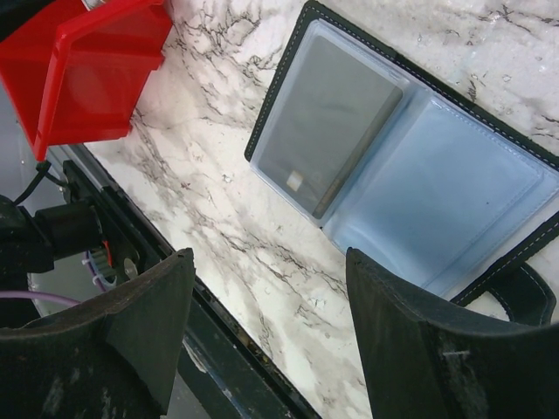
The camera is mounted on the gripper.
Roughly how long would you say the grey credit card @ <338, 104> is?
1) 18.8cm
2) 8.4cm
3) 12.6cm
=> 2
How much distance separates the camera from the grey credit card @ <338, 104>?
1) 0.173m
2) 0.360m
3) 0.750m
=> 1
